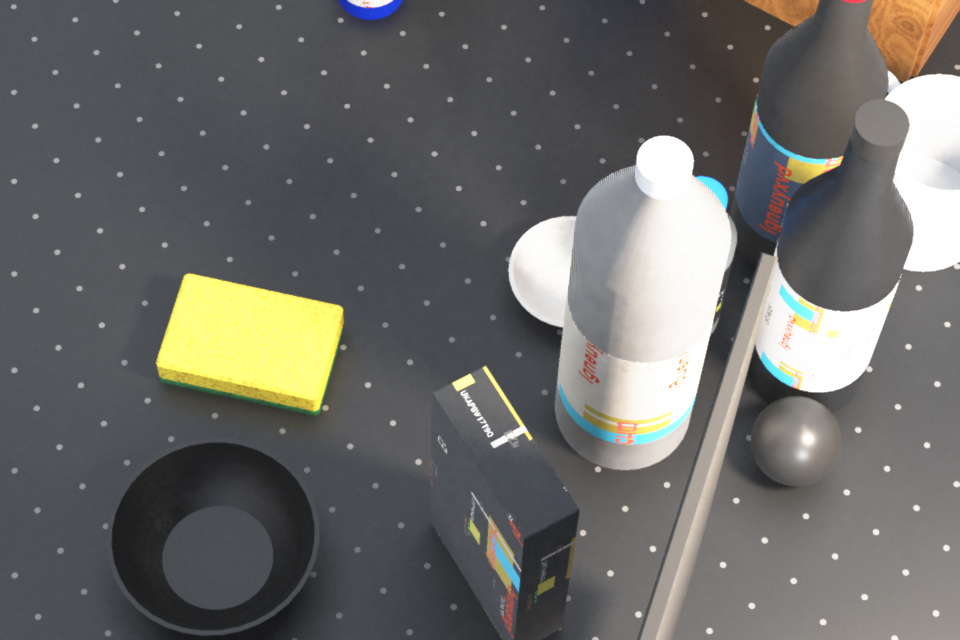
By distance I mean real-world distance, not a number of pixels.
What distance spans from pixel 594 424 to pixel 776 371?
12.4 cm

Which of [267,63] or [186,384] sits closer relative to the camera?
[186,384]

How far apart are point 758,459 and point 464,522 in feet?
0.67

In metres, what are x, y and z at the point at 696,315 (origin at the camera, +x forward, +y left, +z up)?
(1.381, -0.123, 0.003)

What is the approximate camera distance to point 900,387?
62.37 inches

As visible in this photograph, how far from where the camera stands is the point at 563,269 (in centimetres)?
161.4

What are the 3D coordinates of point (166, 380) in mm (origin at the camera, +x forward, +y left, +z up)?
(1570, 202, -39)

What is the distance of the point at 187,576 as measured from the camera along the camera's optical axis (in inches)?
59.44

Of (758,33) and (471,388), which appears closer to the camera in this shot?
(471,388)

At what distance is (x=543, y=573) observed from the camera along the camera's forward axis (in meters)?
1.39

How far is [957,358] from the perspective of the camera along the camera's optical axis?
1595 millimetres

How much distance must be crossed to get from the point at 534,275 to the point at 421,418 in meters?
0.13

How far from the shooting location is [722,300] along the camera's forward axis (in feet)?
5.15

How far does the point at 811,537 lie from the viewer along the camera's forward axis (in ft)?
5.04

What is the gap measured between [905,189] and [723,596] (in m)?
0.28

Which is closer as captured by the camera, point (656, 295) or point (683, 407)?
point (656, 295)

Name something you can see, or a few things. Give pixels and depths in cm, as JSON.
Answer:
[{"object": "bottle", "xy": [639, 308], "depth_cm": 135.6}, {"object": "box", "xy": [500, 508], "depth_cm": 134.2}]

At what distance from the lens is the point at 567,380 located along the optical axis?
4.908 feet
